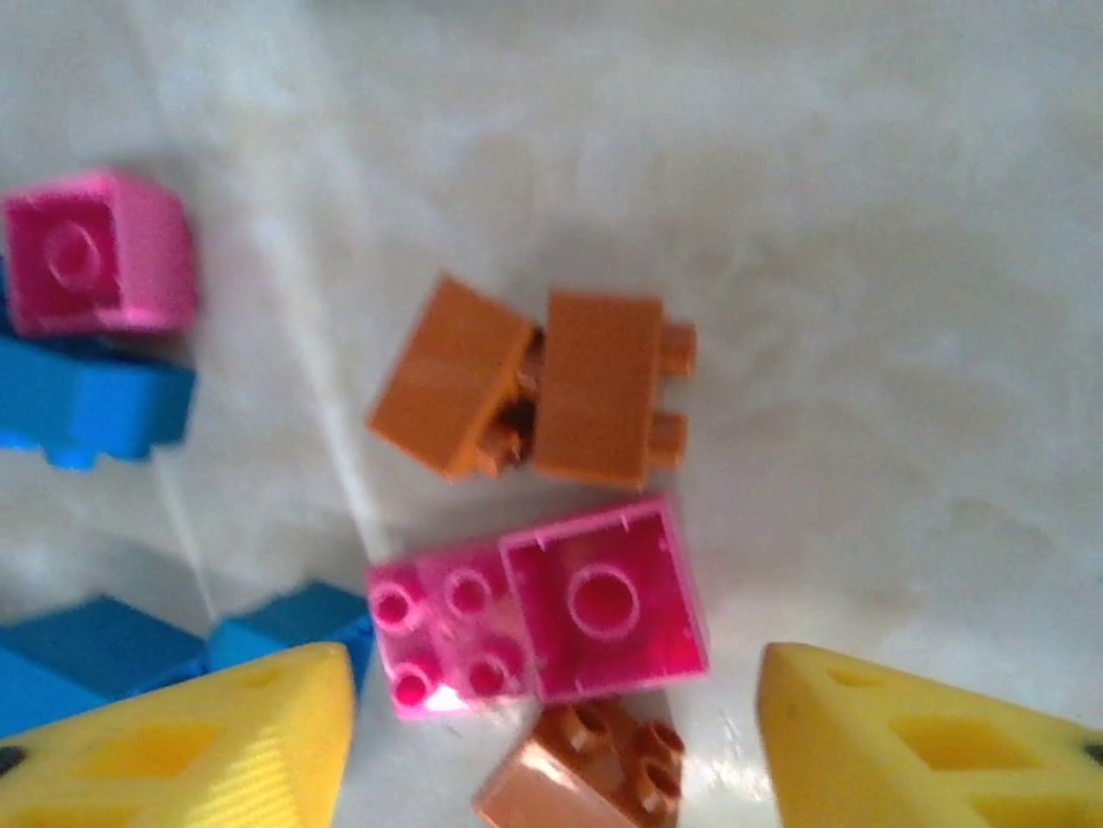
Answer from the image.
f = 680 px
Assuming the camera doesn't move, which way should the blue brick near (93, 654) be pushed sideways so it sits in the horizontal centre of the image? Right.
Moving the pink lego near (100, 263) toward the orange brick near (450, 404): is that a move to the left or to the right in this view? Right.
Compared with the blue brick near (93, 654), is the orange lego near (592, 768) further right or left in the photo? Right.
